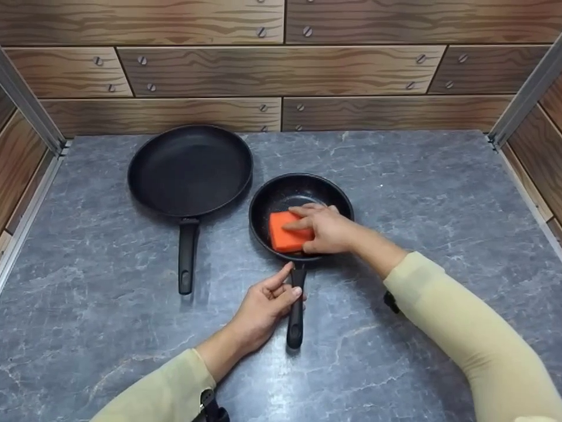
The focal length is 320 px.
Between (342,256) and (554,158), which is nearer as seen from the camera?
(342,256)

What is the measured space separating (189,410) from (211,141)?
1.838 ft

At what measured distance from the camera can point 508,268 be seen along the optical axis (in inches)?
25.41

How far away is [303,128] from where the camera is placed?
853 millimetres

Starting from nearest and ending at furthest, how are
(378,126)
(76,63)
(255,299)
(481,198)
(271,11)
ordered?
(255,299)
(271,11)
(76,63)
(481,198)
(378,126)

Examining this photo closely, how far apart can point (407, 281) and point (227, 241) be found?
0.354 meters

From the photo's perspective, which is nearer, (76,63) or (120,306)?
(120,306)

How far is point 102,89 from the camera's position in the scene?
72.5 centimetres

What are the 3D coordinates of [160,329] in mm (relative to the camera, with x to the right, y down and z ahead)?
(-211, 207, 560)

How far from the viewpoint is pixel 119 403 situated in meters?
0.405

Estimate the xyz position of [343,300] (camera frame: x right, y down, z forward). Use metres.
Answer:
(0.117, 0.166, 0.598)

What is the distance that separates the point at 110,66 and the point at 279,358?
0.689m

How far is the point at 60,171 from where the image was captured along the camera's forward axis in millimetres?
767

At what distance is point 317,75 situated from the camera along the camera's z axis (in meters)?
0.726

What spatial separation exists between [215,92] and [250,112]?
10.0 centimetres

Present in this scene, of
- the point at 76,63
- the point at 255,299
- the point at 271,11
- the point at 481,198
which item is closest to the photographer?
the point at 255,299

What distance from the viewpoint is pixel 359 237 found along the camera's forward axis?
0.540 m

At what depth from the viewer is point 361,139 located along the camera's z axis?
33.06 inches

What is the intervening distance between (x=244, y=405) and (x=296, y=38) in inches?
26.89

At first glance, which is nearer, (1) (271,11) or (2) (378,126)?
(1) (271,11)

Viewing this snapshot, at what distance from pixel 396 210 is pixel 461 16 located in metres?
0.411

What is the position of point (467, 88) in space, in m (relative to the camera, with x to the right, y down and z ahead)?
(0.454, -0.297, 0.775)

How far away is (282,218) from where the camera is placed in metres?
0.674
